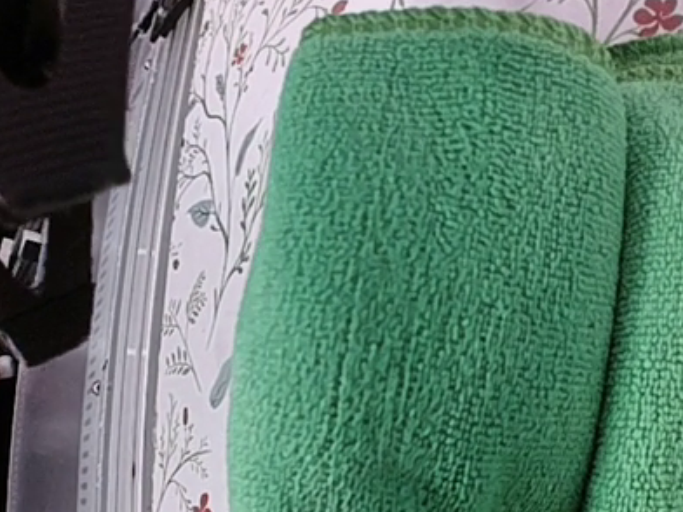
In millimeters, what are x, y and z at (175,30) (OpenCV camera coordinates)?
(-137, -190, 459)

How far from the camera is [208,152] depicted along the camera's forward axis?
0.31 meters

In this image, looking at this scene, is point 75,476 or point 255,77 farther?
point 75,476

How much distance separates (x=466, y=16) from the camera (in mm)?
90

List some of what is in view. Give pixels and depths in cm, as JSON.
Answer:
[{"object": "green towel", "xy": [471, 333], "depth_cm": 8.0}]

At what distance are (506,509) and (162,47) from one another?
48.2cm

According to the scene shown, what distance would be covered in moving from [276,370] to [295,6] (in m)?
0.24

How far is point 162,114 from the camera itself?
1.350 ft

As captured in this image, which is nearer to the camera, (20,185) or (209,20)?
(20,185)

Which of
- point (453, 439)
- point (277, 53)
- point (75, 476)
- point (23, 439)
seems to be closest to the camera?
point (453, 439)

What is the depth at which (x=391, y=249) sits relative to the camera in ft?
0.27

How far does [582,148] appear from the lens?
0.09 m

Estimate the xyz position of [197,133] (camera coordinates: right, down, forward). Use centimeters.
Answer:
(-8.3, -7.2, 33.4)

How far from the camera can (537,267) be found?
8.3cm

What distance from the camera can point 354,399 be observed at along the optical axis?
0.08 m

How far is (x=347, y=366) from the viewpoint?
7.8 centimetres

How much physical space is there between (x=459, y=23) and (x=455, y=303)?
45 millimetres

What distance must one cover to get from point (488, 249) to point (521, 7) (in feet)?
0.34
